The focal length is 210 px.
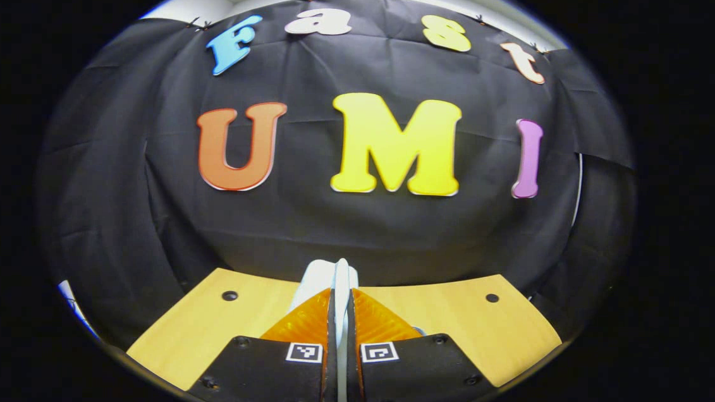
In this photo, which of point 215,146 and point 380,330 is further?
point 215,146

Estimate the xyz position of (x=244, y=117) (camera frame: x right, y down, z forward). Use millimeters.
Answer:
(-311, -268, 453)

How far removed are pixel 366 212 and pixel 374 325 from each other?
17.10 inches

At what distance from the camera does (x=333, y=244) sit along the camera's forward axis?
52.7 cm

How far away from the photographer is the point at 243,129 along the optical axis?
1.506ft

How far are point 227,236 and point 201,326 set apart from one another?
0.33 m

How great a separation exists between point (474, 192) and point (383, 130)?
32.9cm

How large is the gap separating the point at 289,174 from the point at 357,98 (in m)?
0.29

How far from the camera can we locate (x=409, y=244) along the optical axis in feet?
1.76

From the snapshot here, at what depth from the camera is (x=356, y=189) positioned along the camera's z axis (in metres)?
0.50

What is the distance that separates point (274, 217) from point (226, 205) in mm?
161

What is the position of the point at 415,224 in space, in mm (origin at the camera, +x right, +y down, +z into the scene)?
(159, 73, 526)

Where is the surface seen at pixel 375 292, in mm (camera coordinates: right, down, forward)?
(61, 320, 559)

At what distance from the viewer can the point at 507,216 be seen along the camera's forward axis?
0.53 m

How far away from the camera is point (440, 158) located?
49.6 centimetres

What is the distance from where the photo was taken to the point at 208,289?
0.42 m

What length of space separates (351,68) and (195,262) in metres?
0.90

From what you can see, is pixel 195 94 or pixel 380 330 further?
pixel 195 94

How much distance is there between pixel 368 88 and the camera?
455mm

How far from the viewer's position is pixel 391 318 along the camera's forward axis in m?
0.09
